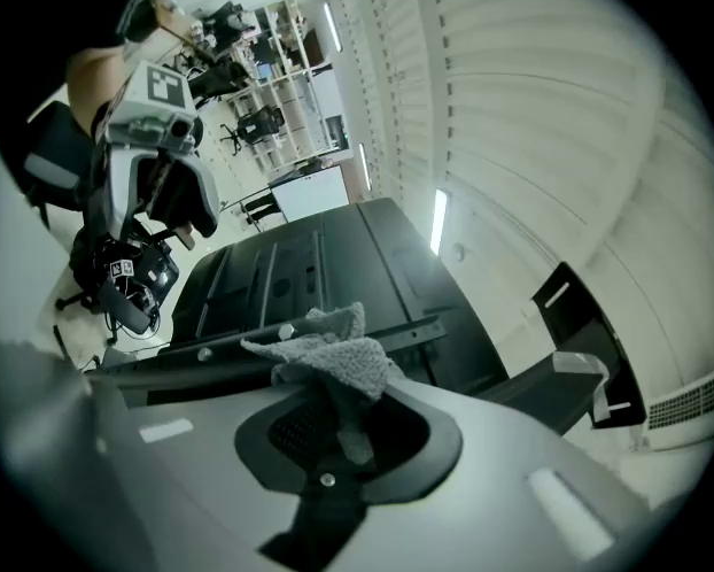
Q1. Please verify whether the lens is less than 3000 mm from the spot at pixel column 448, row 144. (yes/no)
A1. Yes.

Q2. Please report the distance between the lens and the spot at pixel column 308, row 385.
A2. 77 mm.

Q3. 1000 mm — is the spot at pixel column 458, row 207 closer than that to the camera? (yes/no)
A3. No.

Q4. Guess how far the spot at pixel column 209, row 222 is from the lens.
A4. 129 mm.

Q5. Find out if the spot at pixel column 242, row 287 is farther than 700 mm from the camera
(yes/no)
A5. No.

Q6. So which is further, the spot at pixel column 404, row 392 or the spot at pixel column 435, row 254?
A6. The spot at pixel column 435, row 254.

